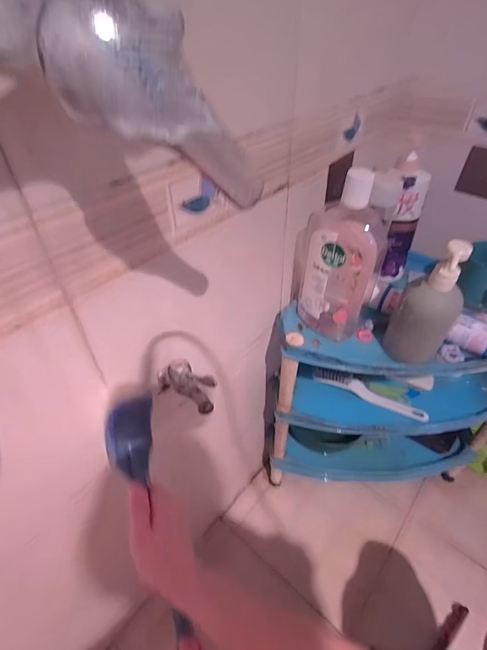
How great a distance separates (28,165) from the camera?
24.3 cm

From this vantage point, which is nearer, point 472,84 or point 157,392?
point 157,392

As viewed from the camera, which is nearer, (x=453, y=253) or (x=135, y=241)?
(x=135, y=241)

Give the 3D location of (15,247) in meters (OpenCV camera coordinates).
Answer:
(-0.168, -0.057, 0.261)

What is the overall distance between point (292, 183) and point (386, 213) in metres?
0.188

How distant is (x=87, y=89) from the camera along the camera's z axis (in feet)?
0.477

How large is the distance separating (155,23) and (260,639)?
93.6 centimetres

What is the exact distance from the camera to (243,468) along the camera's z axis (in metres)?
0.876

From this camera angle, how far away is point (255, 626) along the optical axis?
71.9 cm

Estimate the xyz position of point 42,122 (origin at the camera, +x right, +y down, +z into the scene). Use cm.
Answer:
(-13.4, -13.5, 23.7)

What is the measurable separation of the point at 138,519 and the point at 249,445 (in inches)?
11.05

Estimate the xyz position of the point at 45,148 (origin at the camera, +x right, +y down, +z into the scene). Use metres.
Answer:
(-0.137, -0.122, 0.246)

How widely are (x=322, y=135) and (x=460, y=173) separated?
0.307 meters

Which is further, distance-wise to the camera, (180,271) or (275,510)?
(275,510)

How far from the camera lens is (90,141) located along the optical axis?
267 mm

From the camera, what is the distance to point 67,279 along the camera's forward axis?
30.5 centimetres

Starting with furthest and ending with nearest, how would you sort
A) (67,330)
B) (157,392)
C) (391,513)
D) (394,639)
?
1. (391,513)
2. (394,639)
3. (157,392)
4. (67,330)

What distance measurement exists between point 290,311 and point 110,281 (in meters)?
0.354

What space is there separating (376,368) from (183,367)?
0.980 feet

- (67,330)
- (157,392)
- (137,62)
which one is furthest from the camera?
(157,392)

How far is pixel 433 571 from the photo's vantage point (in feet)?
2.557

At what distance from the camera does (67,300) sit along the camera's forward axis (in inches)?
12.30

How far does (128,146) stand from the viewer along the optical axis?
29.1cm
